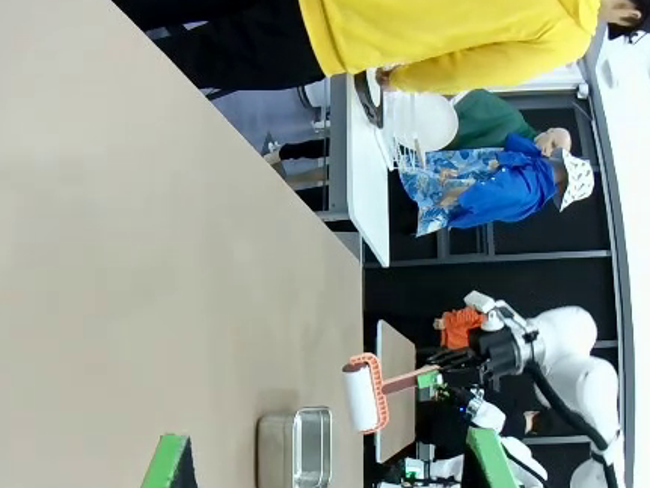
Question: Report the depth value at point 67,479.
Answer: 0.34 m

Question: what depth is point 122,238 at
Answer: 0.44 m

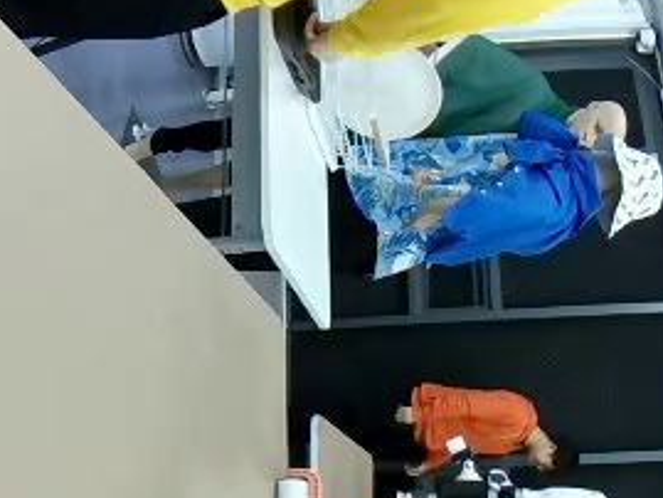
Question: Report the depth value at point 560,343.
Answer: 3.63 m

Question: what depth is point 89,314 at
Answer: 0.66 m

